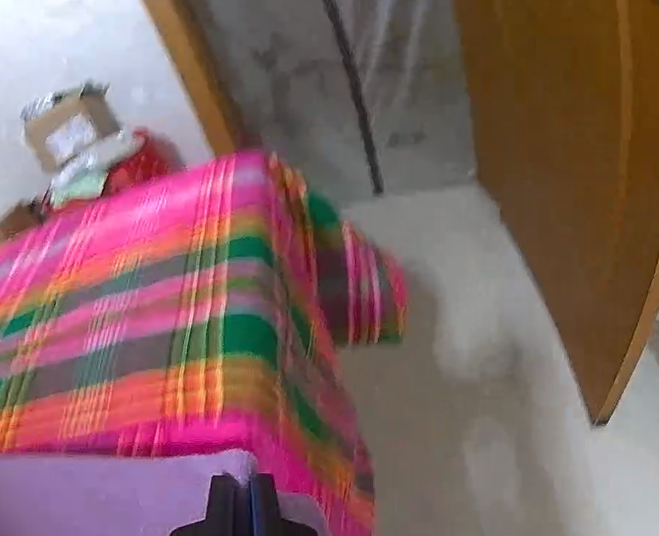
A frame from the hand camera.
Which object has the greater depth, pixel (615, 472) or pixel (265, 314)?
pixel (615, 472)
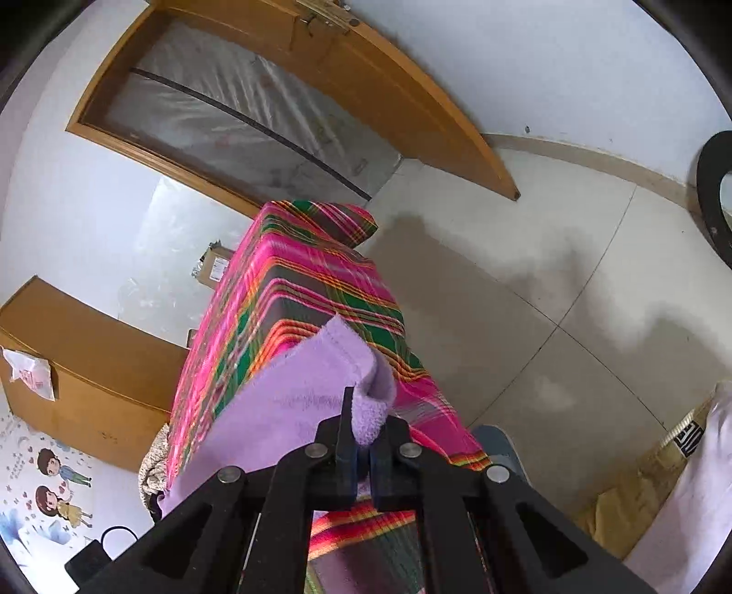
Which object has the greater depth, pixel (368, 215) or pixel (197, 285)?
pixel (197, 285)
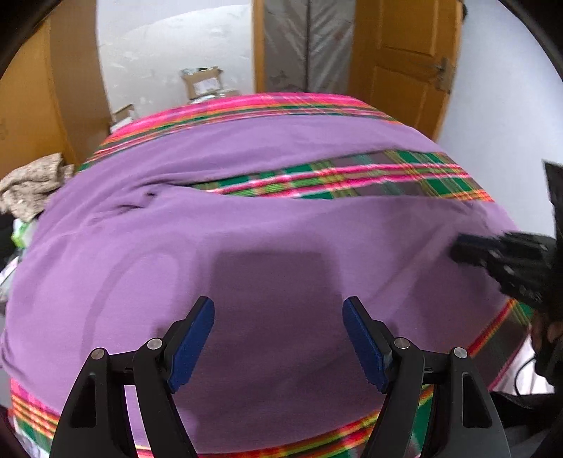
Which object has the greater depth, pixel (382, 136) or pixel (233, 423)?
pixel (382, 136)
